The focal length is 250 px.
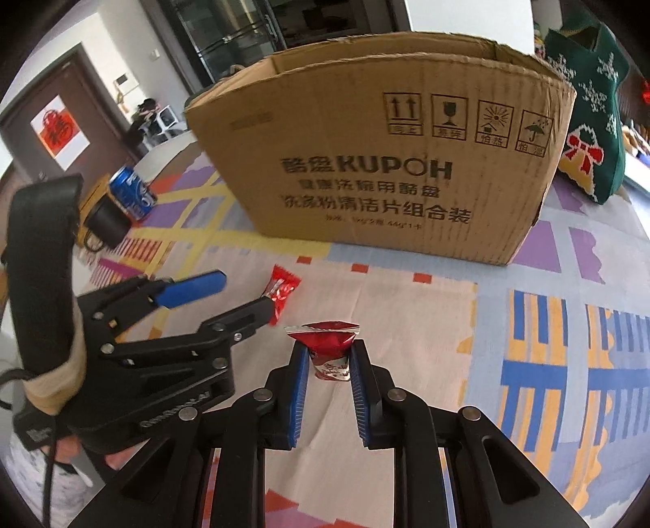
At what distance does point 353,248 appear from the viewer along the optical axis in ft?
0.696

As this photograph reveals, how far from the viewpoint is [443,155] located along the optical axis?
10.6 centimetres

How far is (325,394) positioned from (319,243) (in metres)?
0.130

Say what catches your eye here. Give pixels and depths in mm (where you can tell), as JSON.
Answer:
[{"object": "black mug", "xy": [108, 221]}, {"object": "blue soda can", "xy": [132, 197], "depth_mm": 342}]

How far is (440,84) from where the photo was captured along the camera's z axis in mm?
73

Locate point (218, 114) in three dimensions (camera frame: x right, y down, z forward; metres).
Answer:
(-0.068, -0.102, 0.119)

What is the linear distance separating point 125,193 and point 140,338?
0.950 ft

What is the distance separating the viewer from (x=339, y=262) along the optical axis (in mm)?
209

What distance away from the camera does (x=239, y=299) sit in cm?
21.8

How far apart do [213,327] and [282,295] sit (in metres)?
0.082

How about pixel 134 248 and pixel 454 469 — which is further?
pixel 134 248

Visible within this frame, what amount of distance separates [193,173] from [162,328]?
0.338 metres

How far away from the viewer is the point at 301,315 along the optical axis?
0.194m

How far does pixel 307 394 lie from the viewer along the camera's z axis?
0.162 meters

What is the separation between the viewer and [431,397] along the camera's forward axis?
0.458 feet

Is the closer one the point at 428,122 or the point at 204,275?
the point at 428,122

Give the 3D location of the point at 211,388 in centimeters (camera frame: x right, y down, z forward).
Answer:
(-4.9, 4.5, 9.0)
